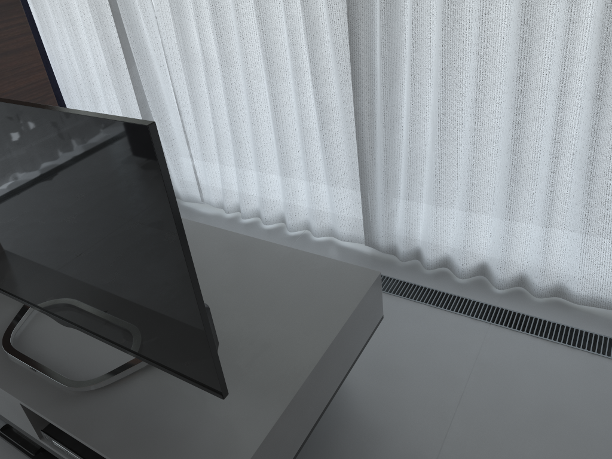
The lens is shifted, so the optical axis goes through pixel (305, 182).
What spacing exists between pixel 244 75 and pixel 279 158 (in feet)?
1.43

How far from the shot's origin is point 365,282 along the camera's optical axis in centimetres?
168

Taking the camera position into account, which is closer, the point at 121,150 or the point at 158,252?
the point at 121,150

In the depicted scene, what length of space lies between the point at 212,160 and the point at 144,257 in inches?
73.3

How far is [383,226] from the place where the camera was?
2473 millimetres

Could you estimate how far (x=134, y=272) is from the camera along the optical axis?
3.87 feet

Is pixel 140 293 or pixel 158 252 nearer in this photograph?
pixel 158 252

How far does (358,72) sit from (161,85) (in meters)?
1.26

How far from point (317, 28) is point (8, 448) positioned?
197 cm

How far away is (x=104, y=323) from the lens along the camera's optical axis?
1.40 metres

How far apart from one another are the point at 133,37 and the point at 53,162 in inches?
71.6

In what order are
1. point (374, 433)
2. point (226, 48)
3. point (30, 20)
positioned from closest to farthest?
point (374, 433) → point (226, 48) → point (30, 20)

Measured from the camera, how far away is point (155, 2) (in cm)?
260

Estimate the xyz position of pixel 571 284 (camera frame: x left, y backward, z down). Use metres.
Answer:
(-1.07, -2.13, 0.41)

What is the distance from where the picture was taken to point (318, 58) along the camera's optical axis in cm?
226

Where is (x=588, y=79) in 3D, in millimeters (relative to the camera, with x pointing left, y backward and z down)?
(-936, -1746, -339)

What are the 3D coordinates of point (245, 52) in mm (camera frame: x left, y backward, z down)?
(279, -2456, -605)

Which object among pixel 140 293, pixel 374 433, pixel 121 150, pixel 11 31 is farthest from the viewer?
pixel 11 31

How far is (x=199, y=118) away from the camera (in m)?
2.81

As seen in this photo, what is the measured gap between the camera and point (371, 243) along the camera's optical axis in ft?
8.49

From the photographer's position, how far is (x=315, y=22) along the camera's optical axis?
7.19 ft

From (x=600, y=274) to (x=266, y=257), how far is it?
1298 mm

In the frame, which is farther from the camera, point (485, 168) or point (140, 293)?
point (485, 168)
